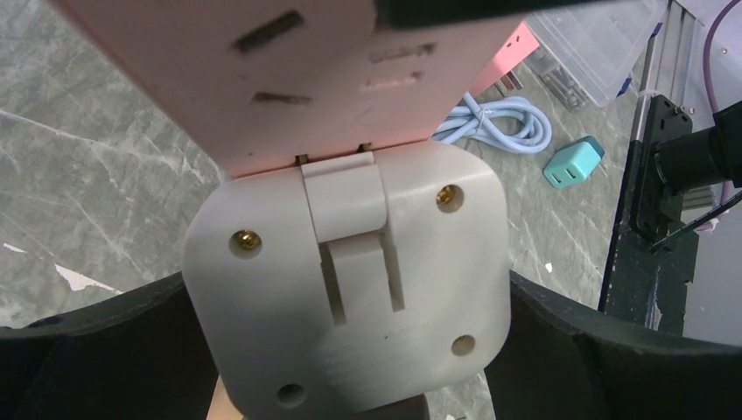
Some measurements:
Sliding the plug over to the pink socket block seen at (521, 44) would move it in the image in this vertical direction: up.
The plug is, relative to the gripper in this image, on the right.
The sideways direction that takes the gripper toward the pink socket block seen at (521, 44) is right.
